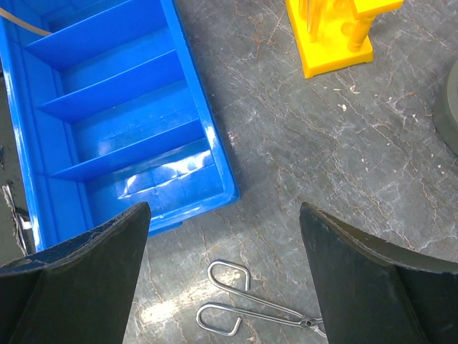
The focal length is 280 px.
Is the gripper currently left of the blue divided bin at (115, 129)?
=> no
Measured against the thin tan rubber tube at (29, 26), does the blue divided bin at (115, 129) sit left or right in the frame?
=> right
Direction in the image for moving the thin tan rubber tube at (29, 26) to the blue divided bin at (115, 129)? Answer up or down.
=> down
